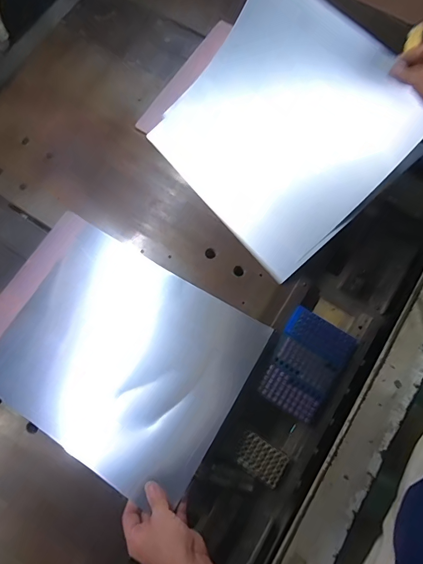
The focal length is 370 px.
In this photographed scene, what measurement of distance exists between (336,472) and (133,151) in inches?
26.28

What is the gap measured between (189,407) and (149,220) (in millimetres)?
350

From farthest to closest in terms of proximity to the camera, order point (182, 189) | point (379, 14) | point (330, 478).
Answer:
point (379, 14), point (182, 189), point (330, 478)

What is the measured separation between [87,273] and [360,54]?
58.3cm

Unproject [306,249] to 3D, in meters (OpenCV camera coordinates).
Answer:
(0.173, -0.058, 0.662)

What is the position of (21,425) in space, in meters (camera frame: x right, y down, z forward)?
(-0.321, 0.243, 0.628)

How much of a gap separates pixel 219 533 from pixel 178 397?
225 mm

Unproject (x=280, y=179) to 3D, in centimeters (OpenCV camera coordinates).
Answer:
(13.1, -19.5, 69.3)

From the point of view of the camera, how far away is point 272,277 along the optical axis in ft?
2.195

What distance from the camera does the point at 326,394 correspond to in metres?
0.605

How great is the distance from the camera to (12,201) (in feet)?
2.375

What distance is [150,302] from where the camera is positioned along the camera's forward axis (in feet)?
2.146

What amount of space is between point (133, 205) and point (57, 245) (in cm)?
16.4

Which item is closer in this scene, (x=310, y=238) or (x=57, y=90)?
(x=310, y=238)

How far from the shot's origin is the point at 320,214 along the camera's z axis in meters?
0.663

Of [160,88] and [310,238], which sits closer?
[310,238]

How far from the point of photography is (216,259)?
68.4cm

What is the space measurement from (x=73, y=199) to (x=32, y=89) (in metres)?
0.246

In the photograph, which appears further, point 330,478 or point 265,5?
point 265,5

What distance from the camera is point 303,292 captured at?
0.652 m

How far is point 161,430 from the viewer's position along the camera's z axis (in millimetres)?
555

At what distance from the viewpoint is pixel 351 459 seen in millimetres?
548

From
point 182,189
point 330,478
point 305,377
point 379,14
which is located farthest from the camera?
point 379,14
